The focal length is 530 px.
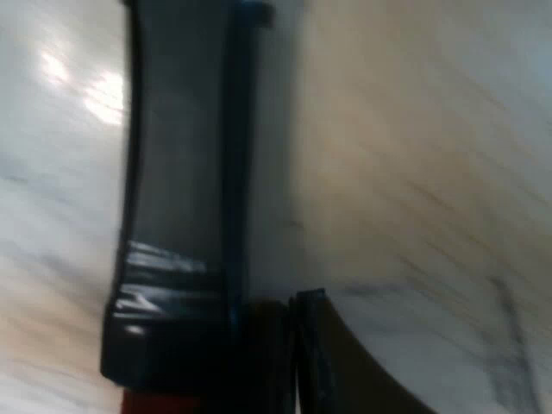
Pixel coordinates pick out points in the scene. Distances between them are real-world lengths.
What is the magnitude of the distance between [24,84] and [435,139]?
82mm

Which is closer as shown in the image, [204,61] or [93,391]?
[204,61]

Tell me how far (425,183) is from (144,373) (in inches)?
2.73

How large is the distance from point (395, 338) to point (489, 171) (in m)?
0.044

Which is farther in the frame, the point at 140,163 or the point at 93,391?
the point at 93,391

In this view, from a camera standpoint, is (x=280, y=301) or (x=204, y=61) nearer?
(x=204, y=61)

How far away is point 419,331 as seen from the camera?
12.3 cm

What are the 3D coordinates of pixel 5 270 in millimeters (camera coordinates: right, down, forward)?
(-62, 12, 118)

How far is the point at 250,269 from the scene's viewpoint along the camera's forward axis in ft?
0.384

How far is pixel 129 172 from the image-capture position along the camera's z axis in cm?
10.8

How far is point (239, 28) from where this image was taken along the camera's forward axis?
0.098 m

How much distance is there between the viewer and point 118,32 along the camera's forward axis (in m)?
0.100

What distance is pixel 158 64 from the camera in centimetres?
10.0

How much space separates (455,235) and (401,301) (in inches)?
0.76

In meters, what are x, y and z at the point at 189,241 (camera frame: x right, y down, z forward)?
(-0.019, 0.005, 0.108)

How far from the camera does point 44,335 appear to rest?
123 millimetres

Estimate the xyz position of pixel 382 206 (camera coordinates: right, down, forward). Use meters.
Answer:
(0.021, -0.002, 0.112)

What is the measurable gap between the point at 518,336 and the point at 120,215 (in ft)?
0.308

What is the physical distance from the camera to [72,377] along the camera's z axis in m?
0.127

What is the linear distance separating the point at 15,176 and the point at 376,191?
7.5cm

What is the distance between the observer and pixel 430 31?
0.100 metres
